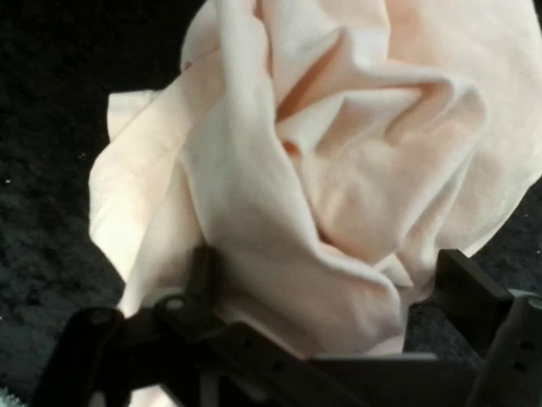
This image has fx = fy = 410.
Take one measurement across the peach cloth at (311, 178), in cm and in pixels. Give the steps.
Real size ≈ 18.3 cm
Edge pixels: (90, 178), (537, 178)
Size in pixels = 537 - 90 = 447 px
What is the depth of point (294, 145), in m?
0.133
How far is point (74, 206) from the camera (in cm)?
20.1
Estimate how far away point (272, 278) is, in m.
0.139
